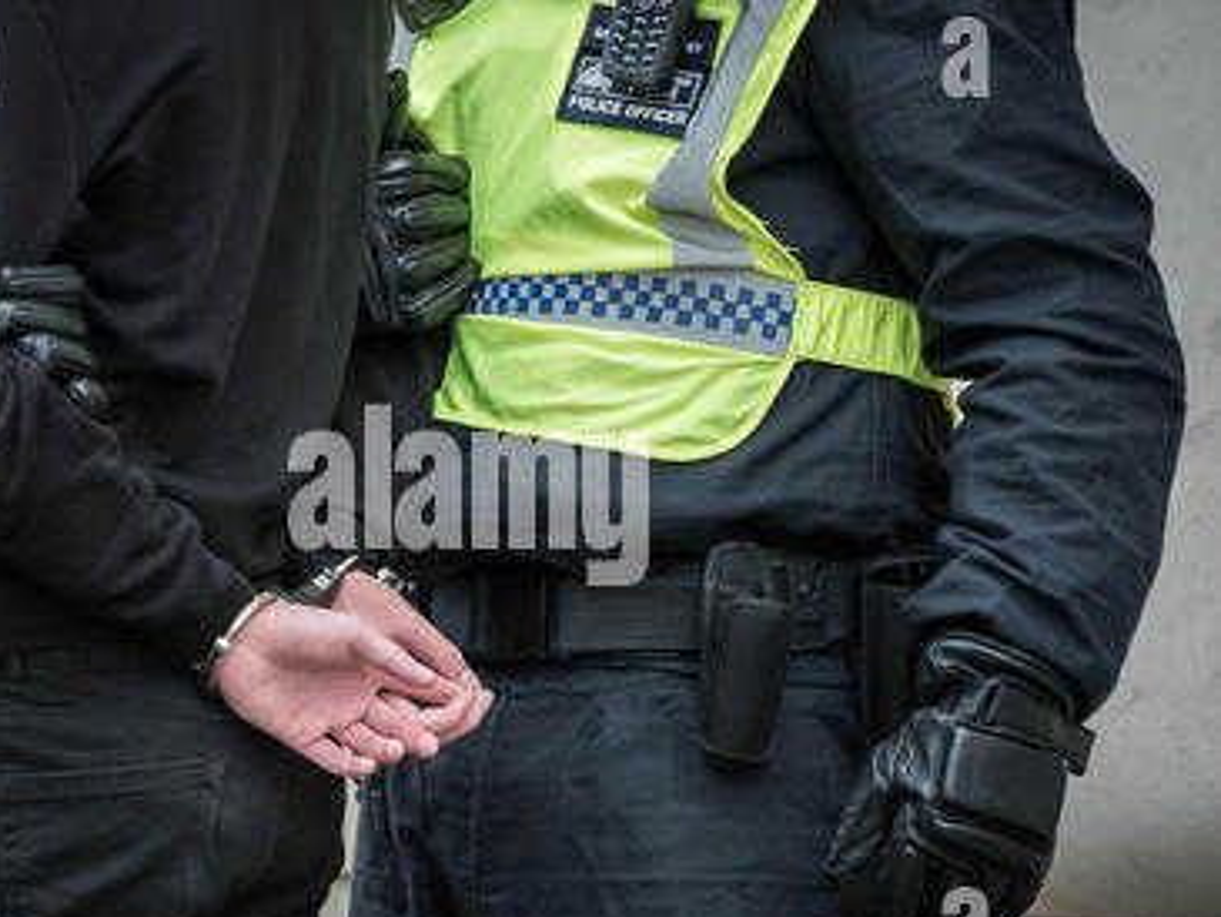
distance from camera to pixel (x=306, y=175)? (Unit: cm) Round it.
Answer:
Approximately 200 cm.
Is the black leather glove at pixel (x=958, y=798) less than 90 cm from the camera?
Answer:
No.
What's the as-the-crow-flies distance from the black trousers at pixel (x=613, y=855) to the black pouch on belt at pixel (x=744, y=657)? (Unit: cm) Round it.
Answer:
It's about 16 cm.
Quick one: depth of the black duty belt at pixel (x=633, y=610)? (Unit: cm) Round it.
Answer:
I'd say 226 cm.
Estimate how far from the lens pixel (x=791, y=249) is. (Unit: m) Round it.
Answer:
The camera is 2.27 m from pixel (x=791, y=249).
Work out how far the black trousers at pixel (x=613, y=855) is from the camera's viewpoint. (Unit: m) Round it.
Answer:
It's roughly 2.22 m from the lens.
